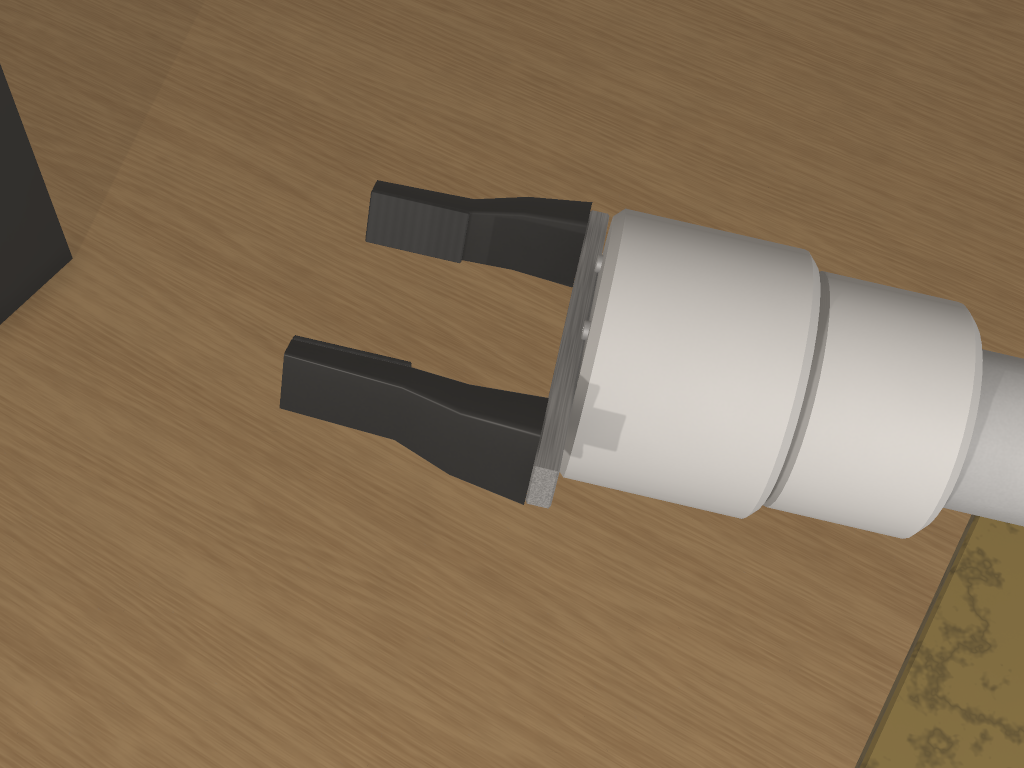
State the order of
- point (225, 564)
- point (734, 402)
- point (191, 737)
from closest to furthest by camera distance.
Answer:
point (734, 402), point (191, 737), point (225, 564)

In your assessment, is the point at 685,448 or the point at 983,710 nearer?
the point at 685,448

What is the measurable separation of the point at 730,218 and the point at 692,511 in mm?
508

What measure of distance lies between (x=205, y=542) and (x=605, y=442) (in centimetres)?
132.7

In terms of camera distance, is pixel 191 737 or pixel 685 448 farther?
pixel 191 737

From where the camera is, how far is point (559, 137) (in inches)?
78.81

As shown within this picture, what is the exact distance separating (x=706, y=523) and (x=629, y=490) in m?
1.29

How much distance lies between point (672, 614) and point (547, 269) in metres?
1.20

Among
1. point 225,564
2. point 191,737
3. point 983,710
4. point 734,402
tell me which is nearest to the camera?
point 734,402

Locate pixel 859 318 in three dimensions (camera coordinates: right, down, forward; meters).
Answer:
(0.085, -0.016, 0.318)

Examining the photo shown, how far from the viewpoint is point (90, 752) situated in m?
1.42

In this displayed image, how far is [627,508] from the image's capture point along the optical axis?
161.6 centimetres

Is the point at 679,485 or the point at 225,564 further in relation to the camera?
the point at 225,564

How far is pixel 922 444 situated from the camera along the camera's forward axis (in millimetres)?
312

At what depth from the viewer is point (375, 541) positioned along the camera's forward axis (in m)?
1.58

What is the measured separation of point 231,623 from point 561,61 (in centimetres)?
107.8

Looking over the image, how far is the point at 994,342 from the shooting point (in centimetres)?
178.6

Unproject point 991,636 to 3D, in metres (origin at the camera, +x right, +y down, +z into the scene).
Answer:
(0.214, 0.113, 0.579)

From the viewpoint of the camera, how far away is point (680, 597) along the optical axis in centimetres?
154.6

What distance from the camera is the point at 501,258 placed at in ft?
1.26

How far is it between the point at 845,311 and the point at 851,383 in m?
0.02

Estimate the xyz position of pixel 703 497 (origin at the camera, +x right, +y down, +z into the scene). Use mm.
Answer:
(48, 29, 328)

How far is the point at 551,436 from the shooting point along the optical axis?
0.986ft
